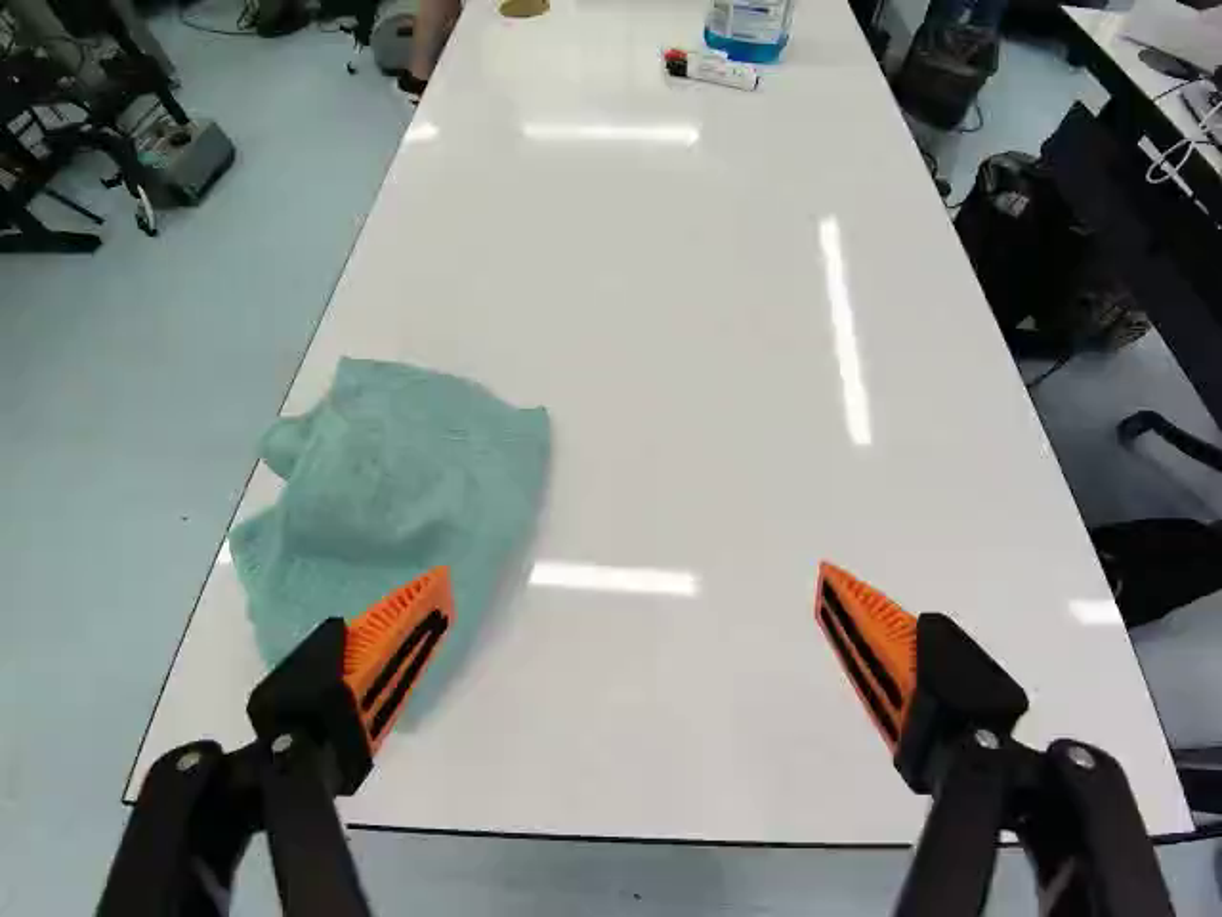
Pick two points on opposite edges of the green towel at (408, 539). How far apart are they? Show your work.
Actual size ≈ 12.7 cm
Opposite edges: (283, 492), (501, 574)
Apparent size = √((501 - 283)² + (574 - 492)²) = 233 px
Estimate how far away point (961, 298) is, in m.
0.411
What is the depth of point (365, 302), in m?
0.410
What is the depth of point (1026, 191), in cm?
105.6
